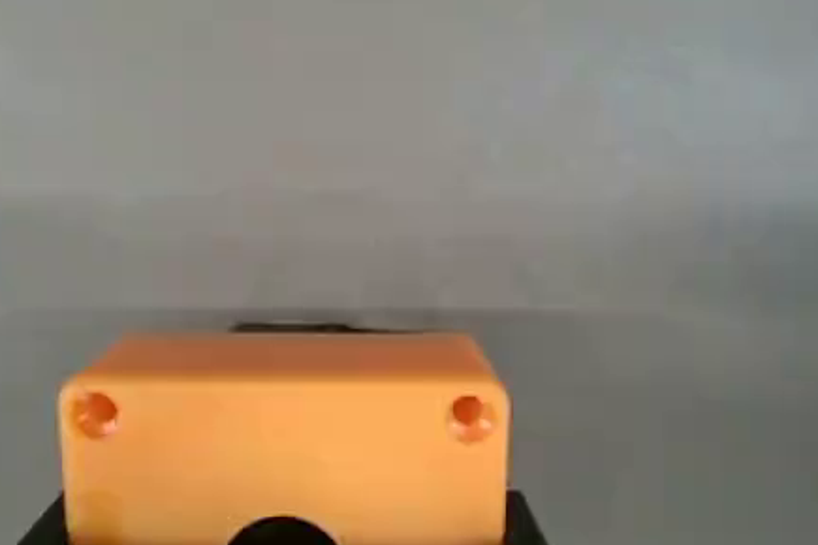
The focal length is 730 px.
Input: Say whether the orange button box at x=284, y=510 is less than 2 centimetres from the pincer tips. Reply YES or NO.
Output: NO
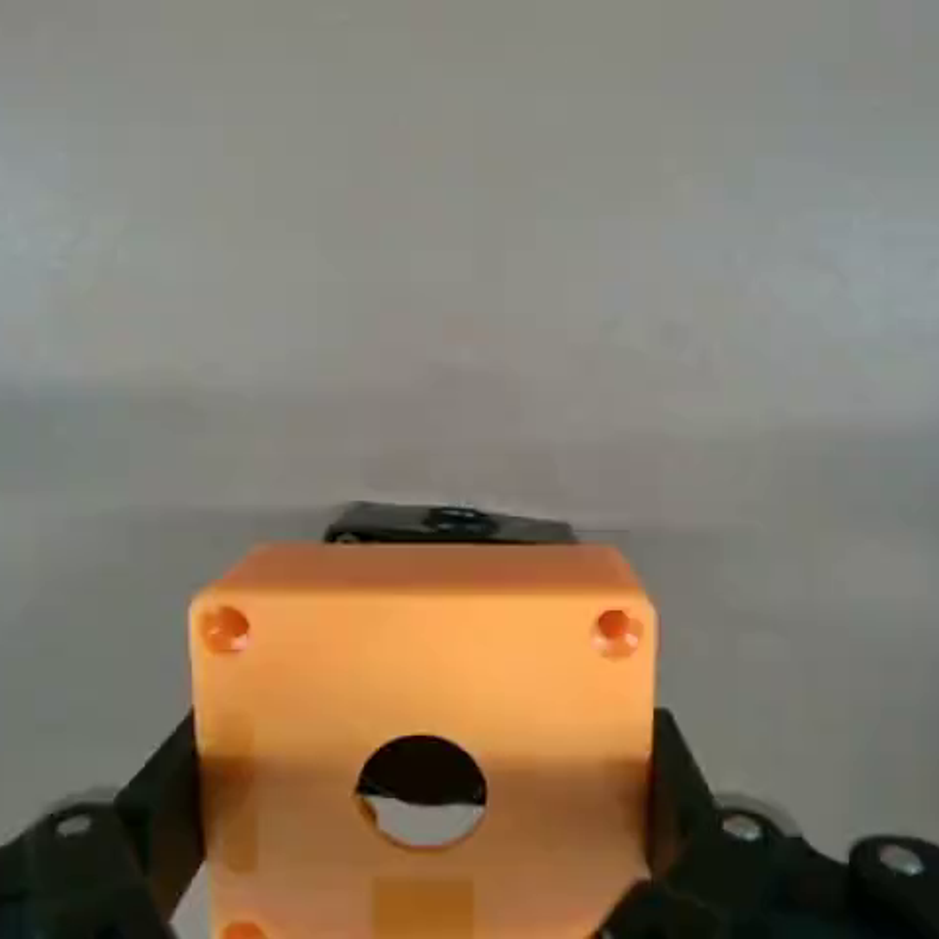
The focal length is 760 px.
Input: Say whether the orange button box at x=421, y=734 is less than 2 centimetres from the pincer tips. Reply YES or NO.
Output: NO
